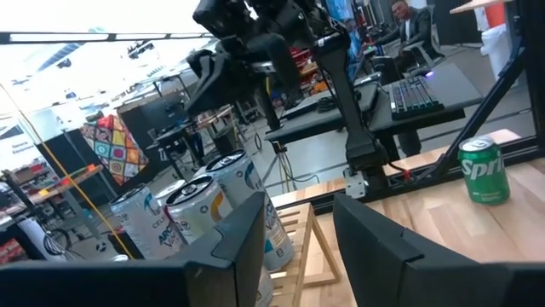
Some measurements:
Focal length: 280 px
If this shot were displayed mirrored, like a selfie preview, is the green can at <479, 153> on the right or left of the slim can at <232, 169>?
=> left
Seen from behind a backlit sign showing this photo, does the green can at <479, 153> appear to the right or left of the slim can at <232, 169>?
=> left
